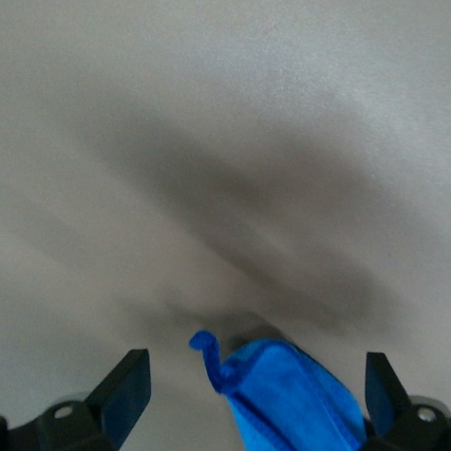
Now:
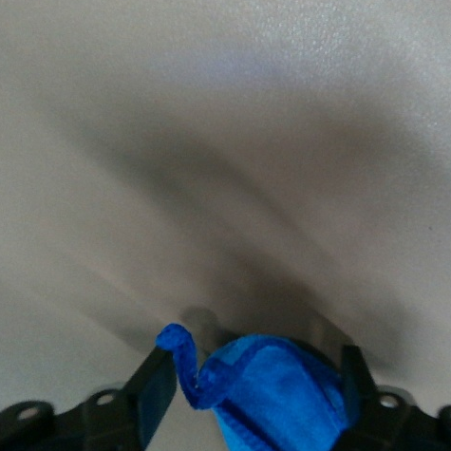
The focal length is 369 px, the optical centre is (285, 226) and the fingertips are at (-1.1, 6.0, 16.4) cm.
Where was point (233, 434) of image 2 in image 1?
[244, 421]
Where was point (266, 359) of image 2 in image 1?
[270, 358]
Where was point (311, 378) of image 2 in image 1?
[308, 376]
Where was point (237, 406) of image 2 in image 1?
[248, 398]
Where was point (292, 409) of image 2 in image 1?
[292, 400]
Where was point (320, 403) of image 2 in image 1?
[316, 396]
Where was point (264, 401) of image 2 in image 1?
[269, 393]
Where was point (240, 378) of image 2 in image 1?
[251, 373]
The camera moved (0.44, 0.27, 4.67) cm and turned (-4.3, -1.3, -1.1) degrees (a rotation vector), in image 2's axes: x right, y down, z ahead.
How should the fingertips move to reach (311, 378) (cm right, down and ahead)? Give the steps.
Match in image 1: (308, 376)
Lens distortion: small
Corrected for the turn = (308, 376) rotated by (4.3, 1.3, 1.1) degrees = (313, 345)
Parallax in y = 345 - 378 = -33 px
Pixels from centre = 345 - 226 = 119 px
Depth = (focal length * move down - pixels from centre * move ahead) / parallax = (369 * 0.27 - 119 * 4.67) / (-33) = (99.63 - 555.73) / (-33) = -456.1 / (-33) = 13.8 cm
Right of the camera = (x - centre x) * depth / focal length = (311 - 285) * 13.8 / 369 = 1.0 cm
Down from the camera = (y - centre y) * depth / focal length = (378 - 226) * 13.8 / 369 = 5.7 cm
Offset = (right, down, depth) - fingertips = (1.0, 5.7, 13.8) - (-1.1, 6.0, 16.4) = (2.1, -0.3, -2.6) cm
Would closing now pinch that exact spot? maybe
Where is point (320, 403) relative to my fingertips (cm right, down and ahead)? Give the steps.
Match in image 1: (316, 396)
Lens distortion: small
Corrected for the turn = (316, 396) rotated by (4.3, 1.3, 1.1) degrees = (320, 364)
Parallax in y = 364 - 403 = -39 px
Pixels from centre = 364 - 226 = 138 px
Depth = (focal length * move down - pixels from centre * move ahead) / parallax = (369 * 0.27 - 138 * 4.67) / (-39) = (99.63 - 644.46) / (-39) = -544.83 / (-39) = 14.0 cm
Right of the camera = (x - centre x) * depth / focal length = (320 - 285) * 14.0 / 369 = 1.3 cm
Down from the camera = (y - centre y) * depth / focal length = (403 - 226) * 14.0 / 369 = 6.7 cm
Offset = (right, down, depth) - fingertips = (1.3, 6.7, 14.0) - (-1.1, 6.0, 16.4) = (2.4, 0.7, -2.4) cm
Would closing now pinch that exact spot? maybe
